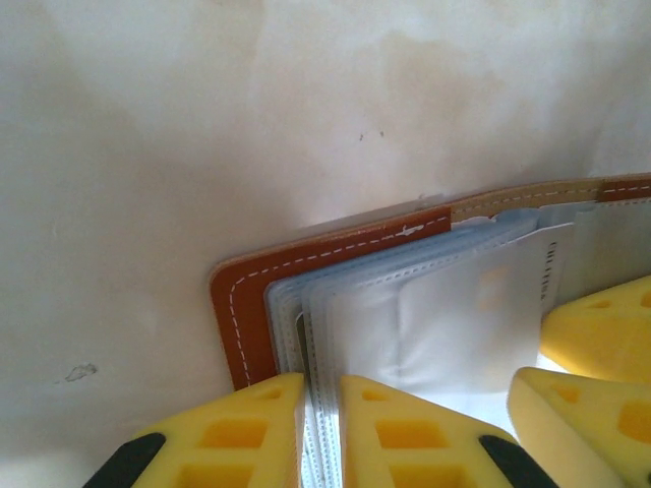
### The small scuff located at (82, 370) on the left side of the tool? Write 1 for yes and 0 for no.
1

